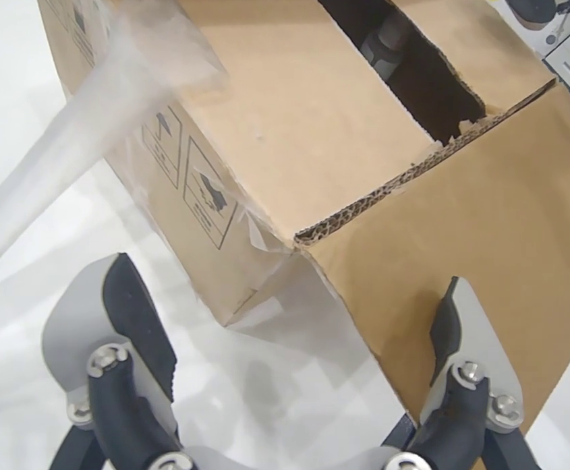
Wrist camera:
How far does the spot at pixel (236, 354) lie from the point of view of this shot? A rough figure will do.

24 cm.

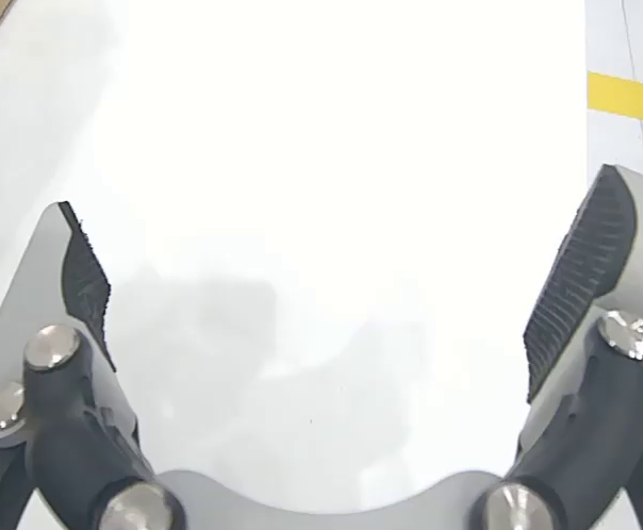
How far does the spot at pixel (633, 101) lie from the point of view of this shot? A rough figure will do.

94 cm.

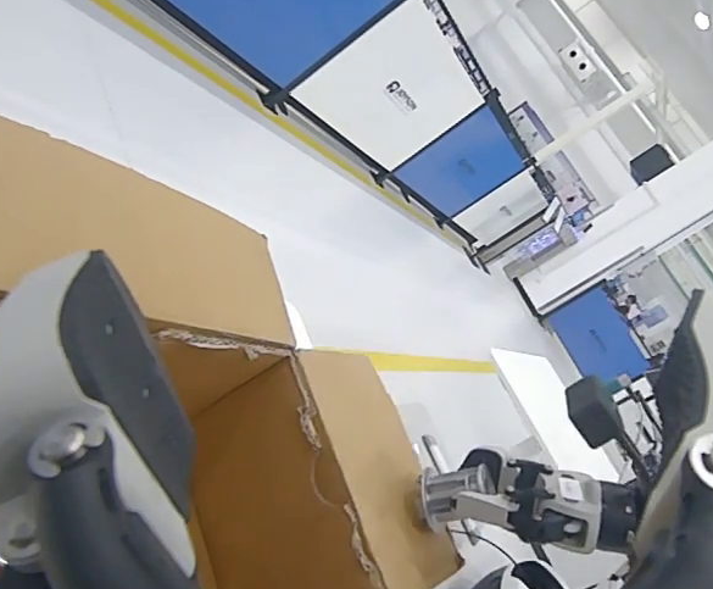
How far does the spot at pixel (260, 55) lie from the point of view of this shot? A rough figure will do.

276 cm.

